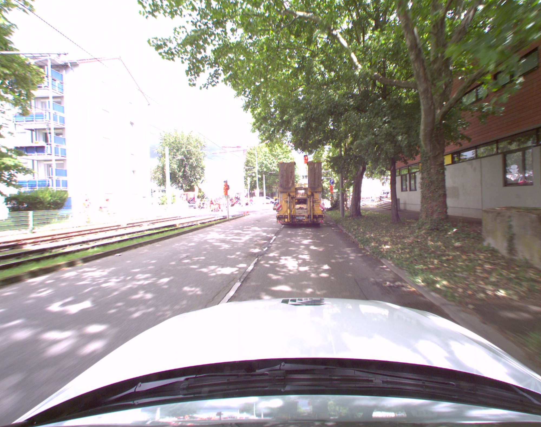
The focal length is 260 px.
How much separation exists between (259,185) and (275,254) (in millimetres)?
55116

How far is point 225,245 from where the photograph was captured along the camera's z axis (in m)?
9.02

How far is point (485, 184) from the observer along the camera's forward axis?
1231 cm

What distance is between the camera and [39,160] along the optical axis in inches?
1013

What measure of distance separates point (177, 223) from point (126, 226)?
10.6ft

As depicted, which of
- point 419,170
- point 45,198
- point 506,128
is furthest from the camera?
point 45,198

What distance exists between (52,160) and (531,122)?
111 feet

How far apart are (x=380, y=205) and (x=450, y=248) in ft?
91.0

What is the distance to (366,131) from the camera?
7784 millimetres

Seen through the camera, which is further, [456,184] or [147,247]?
[456,184]

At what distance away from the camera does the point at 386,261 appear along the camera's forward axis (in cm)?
574

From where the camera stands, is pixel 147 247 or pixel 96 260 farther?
pixel 147 247

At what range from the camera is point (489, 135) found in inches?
437

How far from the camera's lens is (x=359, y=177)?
15.0 metres

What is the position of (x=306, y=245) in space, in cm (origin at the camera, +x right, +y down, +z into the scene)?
(122, 104, 852)

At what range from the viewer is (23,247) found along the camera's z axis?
36.6 ft

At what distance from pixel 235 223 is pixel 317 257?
11.2m

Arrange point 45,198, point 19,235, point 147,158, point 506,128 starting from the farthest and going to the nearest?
point 147,158 > point 45,198 > point 19,235 > point 506,128

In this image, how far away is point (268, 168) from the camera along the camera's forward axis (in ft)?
190

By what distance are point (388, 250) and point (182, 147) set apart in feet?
200

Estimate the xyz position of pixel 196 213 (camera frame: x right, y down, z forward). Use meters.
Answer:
(-8.51, -0.07, 31.92)

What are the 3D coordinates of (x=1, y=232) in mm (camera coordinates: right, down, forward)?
(-13764, 919, 15318)
